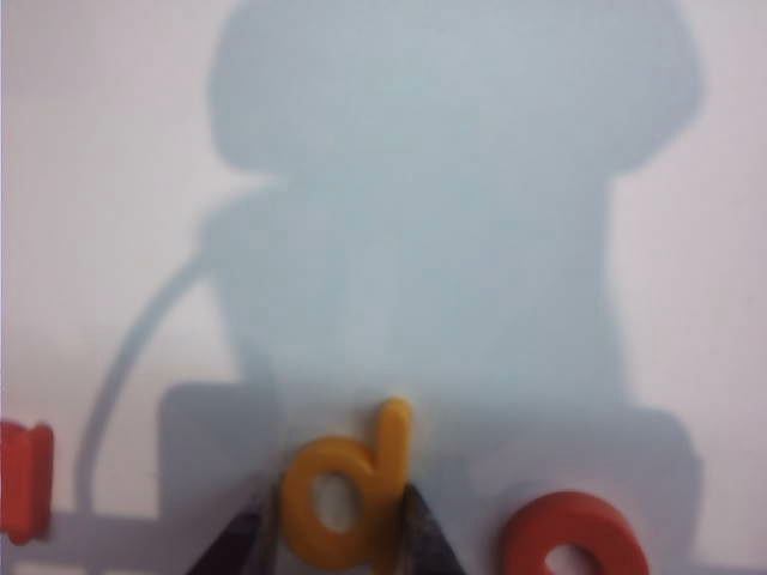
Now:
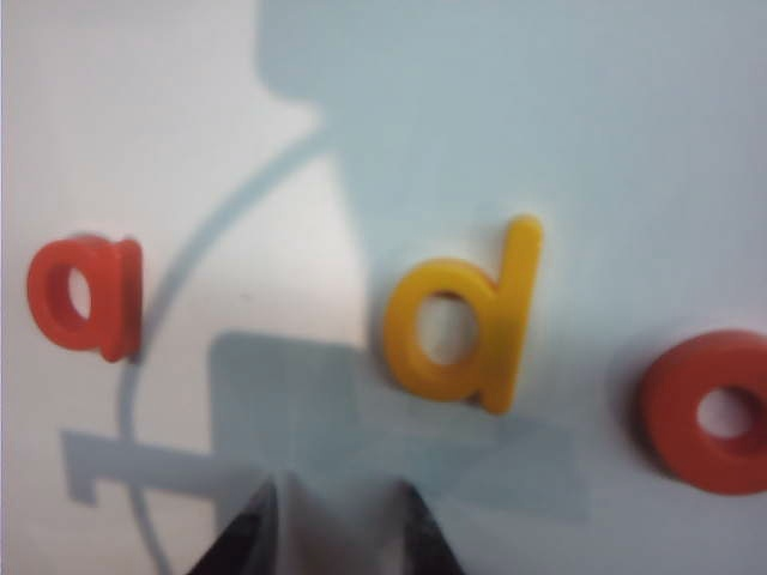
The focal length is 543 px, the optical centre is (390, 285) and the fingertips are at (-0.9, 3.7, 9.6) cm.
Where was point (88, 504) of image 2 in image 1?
out of view
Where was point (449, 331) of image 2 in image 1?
[338, 503]
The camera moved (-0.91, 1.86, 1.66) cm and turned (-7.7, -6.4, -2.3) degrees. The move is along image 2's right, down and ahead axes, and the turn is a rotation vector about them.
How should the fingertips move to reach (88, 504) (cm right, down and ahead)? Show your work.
Match in image 1: out of view, so can't triangulate
Estimated depth ≈ 12.0 cm
Right of the camera = (x − centre x) × depth ÷ focal length = (88 − 390) × 12.0 ÷ 543 = -6.7 cm
Down from the camera = (y − centre y) × depth ÷ focal length = (504 − 285) × 12.0 ÷ 543 = 4.8 cm
From the fingertips = (right, down, depth) − fingertips = (-6.7, 4.8, 12.0) − (-0.9, 3.7, 9.6) = (-5.8, 1.1, 2.4) cm
Between the fingers? no
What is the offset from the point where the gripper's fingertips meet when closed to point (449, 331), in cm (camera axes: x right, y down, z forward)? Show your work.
Match in image 1: (338, 503)
Lens distortion: small
With the camera's turn undone = (338, 503) rotated by (7.7, 6.4, 2.3) degrees = (393, 420)
Disparity in y = 420 − 331 = 89 px
Pixels from centre = 420 − 285 = 135 px
Depth = (focal length × move down − pixels from centre × move ahead) ÷ disparity = (543 × 1.86 − 135 × 1.66) ÷ 89 = (1009.98 − 224.1) ÷ 89 = 785.88 ÷ 89 = 8.8 cm
Right of the camera = (x − centre x) × depth ÷ focal length = (449 − 390) × 8.8 ÷ 543 = 1.0 cm
Down from the camera = (y − centre y) × depth ÷ focal length = (331 − 285) × 8.8 ÷ 543 = 0.7 cm
From the fingertips = (right, down, depth) − fingertips = (1.0, 0.7, 8.8) − (-0.9, 3.7, 9.6) = (1.9, -3.0, -0.8) cm
Between the fingers? no
